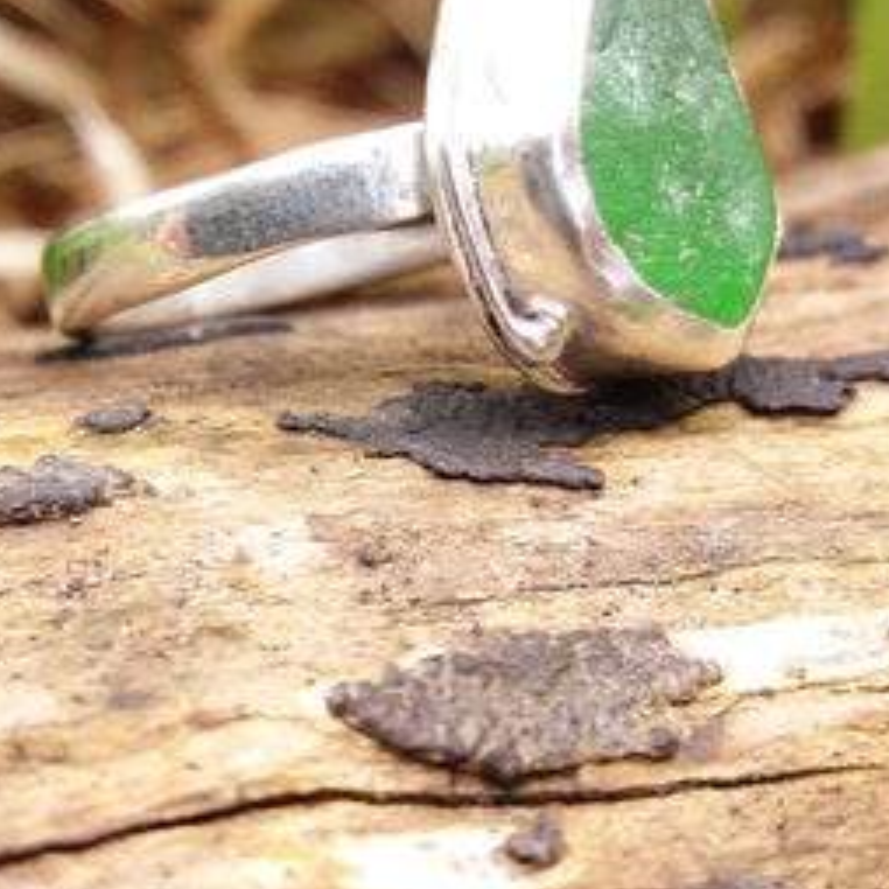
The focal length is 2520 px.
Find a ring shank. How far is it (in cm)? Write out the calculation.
Position in the image: (250, 236)
Opposite edges: (50, 292), (428, 187)
Apparent size = √((428 − 50)² + (292 − 187)²) = 392 px
Real size ≈ 1.4 cm
Distance from the camera = focal length × real size ÷ apparent size = 2520 × 1.4 ÷ 392 = 9.0 cm
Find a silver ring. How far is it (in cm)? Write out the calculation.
Position in the image: (498, 162)
Opposite edges: (57, 316), (736, 85)
Apparent size = √((736 − 57)² + (316 − 85)²) = 717 px
Real size ≈ 2.4 cm
Distance from the camera = focal length × real size ÷ apparent size = 2520 × 2.4 ÷ 717 = 8.4 cm
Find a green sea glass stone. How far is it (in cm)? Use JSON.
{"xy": [670, 127], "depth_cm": 8.6}
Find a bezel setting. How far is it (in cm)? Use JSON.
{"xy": [537, 141], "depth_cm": 8.1}
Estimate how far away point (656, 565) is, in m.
0.078
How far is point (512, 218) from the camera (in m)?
0.082
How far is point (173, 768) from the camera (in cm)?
7.0
